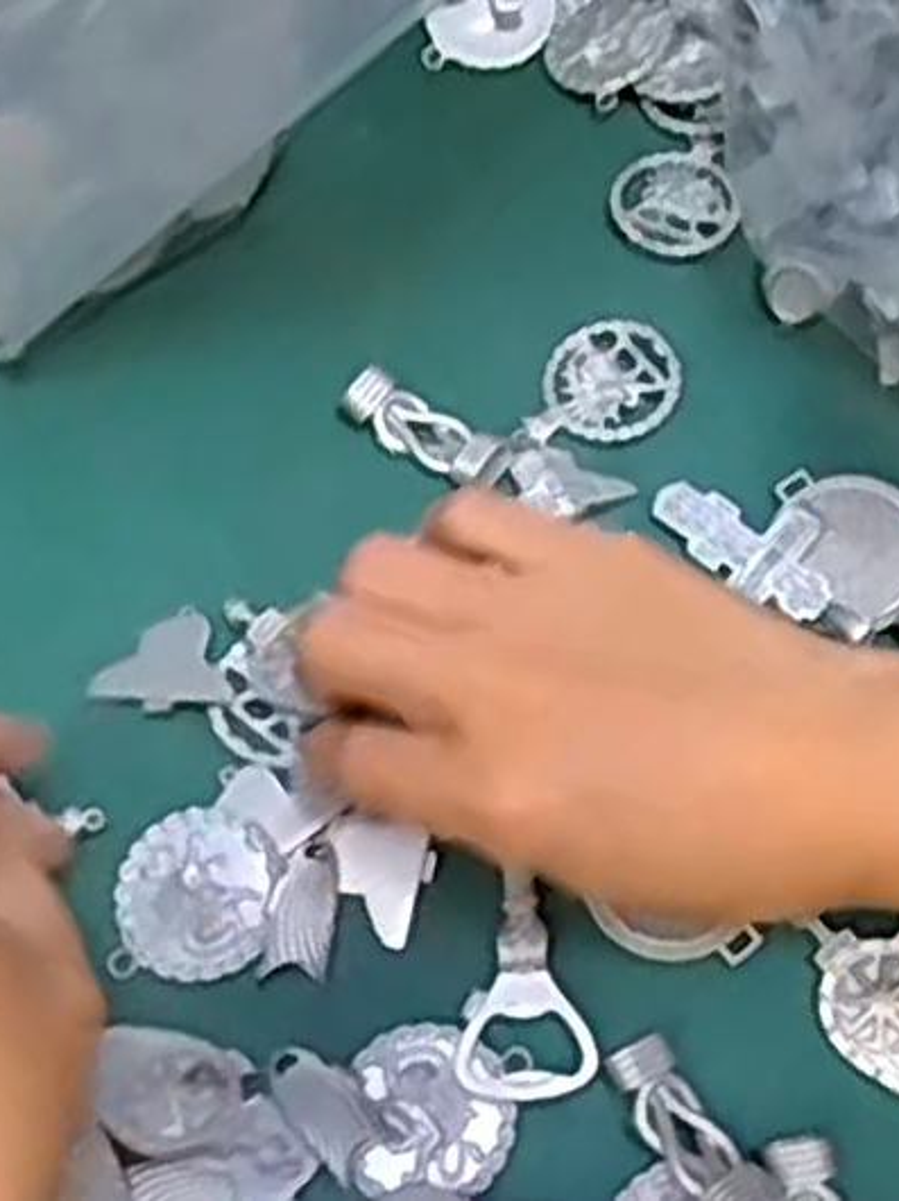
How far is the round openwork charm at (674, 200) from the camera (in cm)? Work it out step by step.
Edges: (615, 226), (728, 179)
Real size ~ 3.3 cm
Size in pixels = sqrt((728 - 615)**2 + (226 - 179)**2) = 122 px
Focal length ~ 1620 px
Distance = focal length * real size / size in pixels = 1620 * 3.3 / 122 = 43.8 cm
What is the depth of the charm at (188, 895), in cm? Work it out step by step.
Edges: (195, 806), (195, 983)
Real size ~ 3.9 cm
Size in pixels = 983 - 806 = 177 px
Distance = focal length * real size / size in pixels = 1620 * 3.9 / 177 = 35.7 cm
